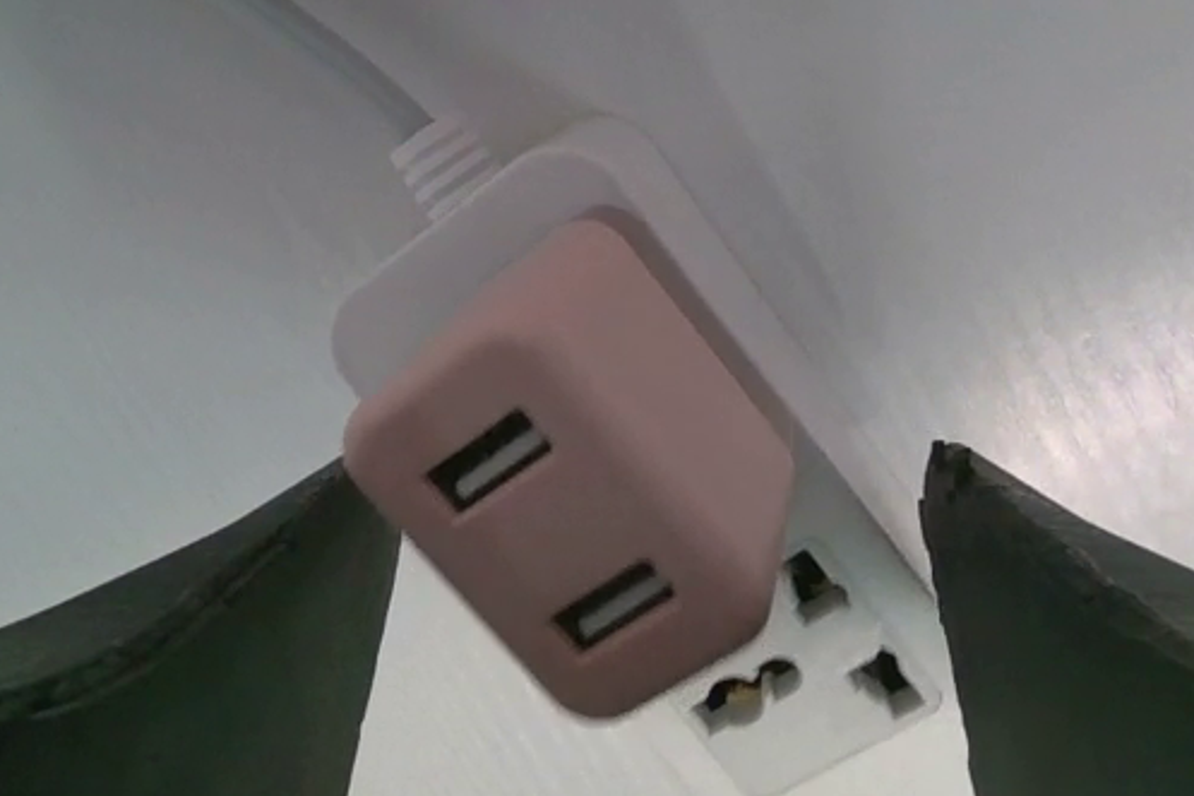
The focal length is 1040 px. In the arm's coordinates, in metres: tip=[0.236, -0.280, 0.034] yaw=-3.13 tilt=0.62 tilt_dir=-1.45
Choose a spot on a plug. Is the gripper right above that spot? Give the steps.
Plug: pixel (570, 455)
Spot straight below the gripper: (659, 463)
Error right in the picture ≈ -0.004 m
Error up in the picture ≈ 0.022 m
Picture right, in the arm's axes = (cos(yaw), sin(yaw)) = (cos(-3.13), sin(-3.13)) = (-1.000, -0.012)
Picture up, in the arm's axes = (-sin(yaw), cos(yaw)) = (0.012, -1.000)
Move = error right · picture right + error up · picture up = -0.004 · (-1.000, -0.012) + 0.022 · (0.012, -1.000) = (0.004, -0.022) m
Target = tip + move = (0.236, -0.280) + (0.004, -0.022) = (0.240, -0.302) m
Length of the move = √(0.004² + (-0.022)²) = 0.022 m
Lined up (within 0.02 m)? 0.022 ≥ 0.02, so no
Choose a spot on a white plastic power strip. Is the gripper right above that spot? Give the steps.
White plastic power strip: pixel (810, 734)
Spot straight below the gripper: (659, 463)
Error right in the picture ≈ 0.023 m
Error up in the picture ≈ -0.039 m
Picture right, in the arm's axes = (cos(yaw), sin(yaw)) = (cos(-3.13), sin(-3.13)) = (-1.000, -0.012)
Picture up, in the arm's axes = (-sin(yaw), cos(yaw)) = (0.012, -1.000)
Move = error right · picture right + error up · picture up = 0.023 · (-1.000, -0.012) + (-0.039) · (0.012, -1.000) = (-0.023, 0.039) m
Target = tip + move = (0.236, -0.280) + (-0.023, 0.039) = (0.213, -0.241) m
Length of the move = √((-0.023)² + 0.039²) = 0.045 m
Lined up (within 0.02 m)? 0.045 ≥ 0.02, so no
